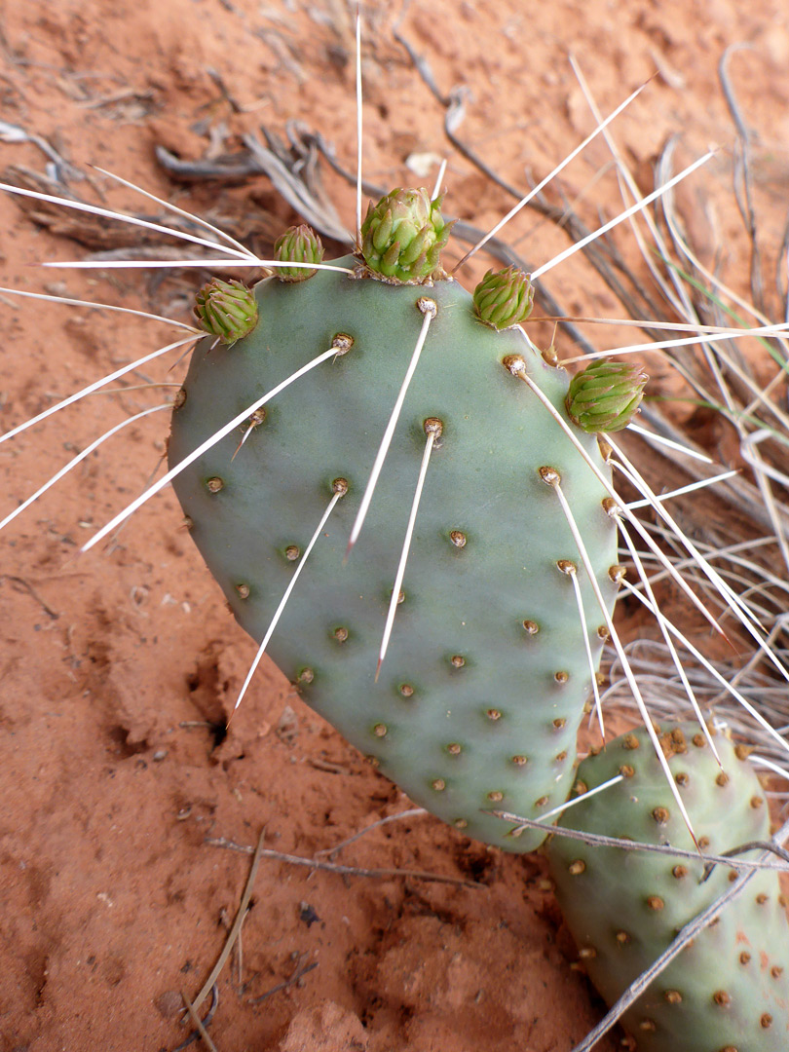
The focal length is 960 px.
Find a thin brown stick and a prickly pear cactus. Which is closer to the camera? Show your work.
Thin brown stick: pixel (339, 868), depth ≈ 28.1 cm
Prickly pear cactus: pixel (469, 528), depth ≈ 20.7 cm
Depths: 20.7 < 28.1
Answer: prickly pear cactus
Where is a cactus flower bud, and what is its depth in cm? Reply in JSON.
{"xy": [405, 237], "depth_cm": 18.6}
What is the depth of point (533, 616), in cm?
21.6
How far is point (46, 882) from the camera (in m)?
0.248
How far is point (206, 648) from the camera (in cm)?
33.5
